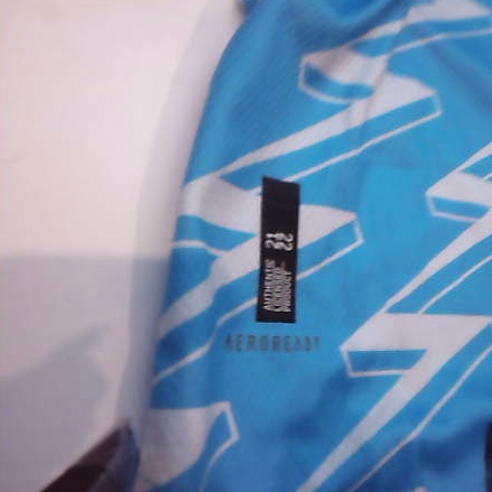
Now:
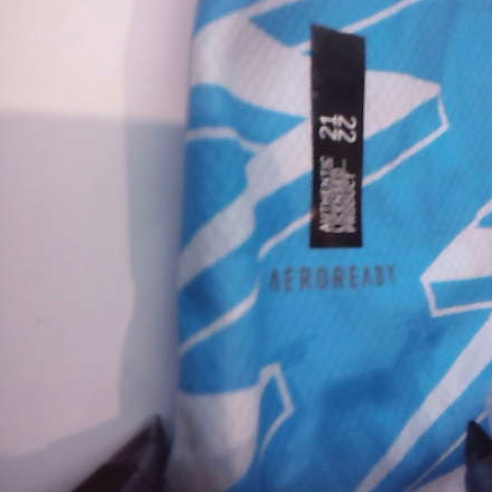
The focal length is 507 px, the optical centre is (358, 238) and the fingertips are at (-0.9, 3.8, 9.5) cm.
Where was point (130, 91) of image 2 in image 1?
[140, 222]
